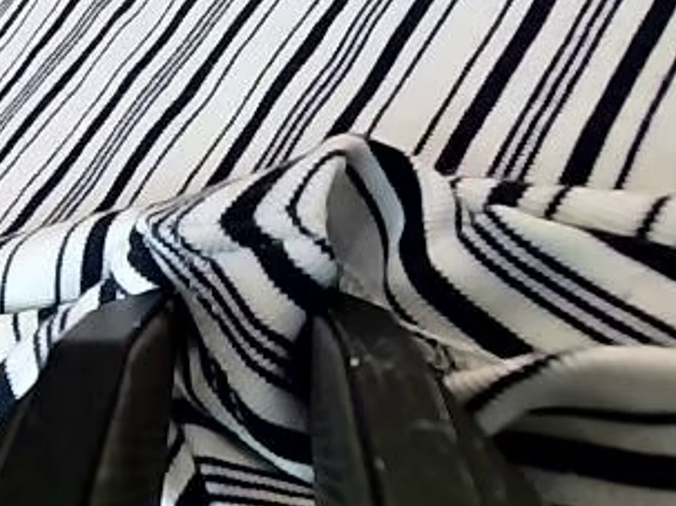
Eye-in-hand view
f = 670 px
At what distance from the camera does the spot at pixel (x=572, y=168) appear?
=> 0.123 m
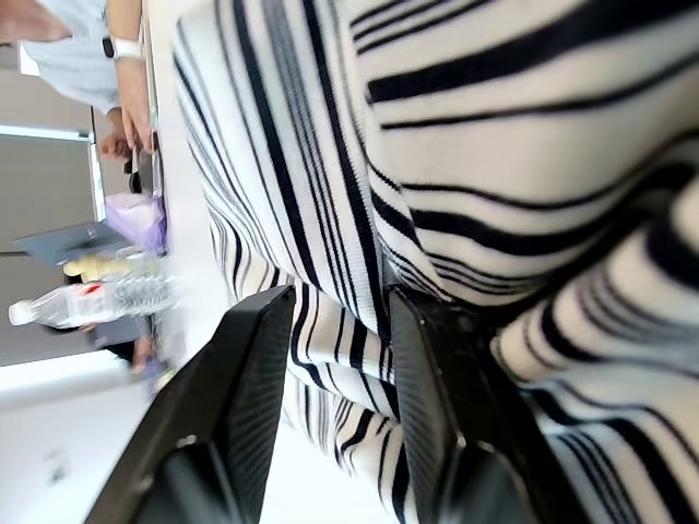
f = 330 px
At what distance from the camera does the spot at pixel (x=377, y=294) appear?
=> 0.096 m
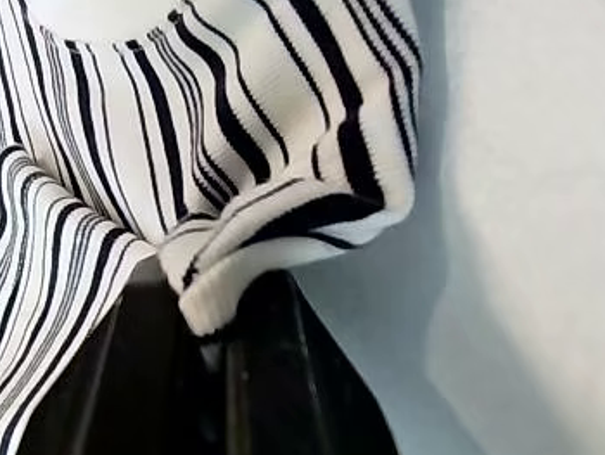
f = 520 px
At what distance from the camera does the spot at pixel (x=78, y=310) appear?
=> 0.123 m
